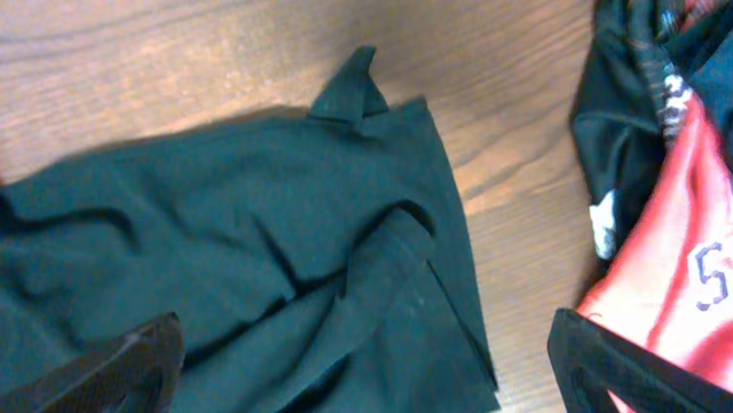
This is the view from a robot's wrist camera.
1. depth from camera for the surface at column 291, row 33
0.267 meters.
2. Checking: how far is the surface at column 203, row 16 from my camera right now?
0.268 meters.
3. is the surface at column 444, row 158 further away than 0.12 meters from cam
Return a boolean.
True
